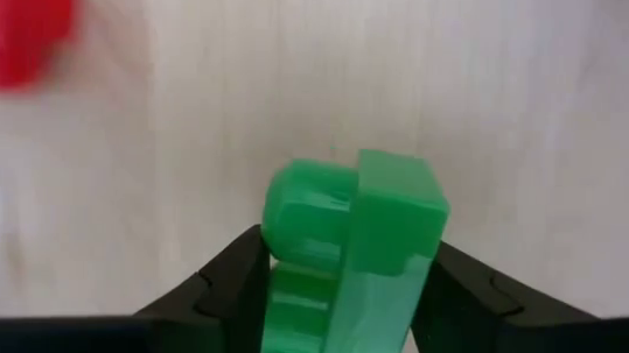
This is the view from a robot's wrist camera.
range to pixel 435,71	12.2 centimeters.
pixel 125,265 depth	14.5 centimeters.
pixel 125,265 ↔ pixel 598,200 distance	17.1 centimeters.
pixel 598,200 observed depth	12.7 centimeters.
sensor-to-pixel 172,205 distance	13.8 centimeters.
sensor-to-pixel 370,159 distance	9.9 centimeters.
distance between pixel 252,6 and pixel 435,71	6.3 centimeters.
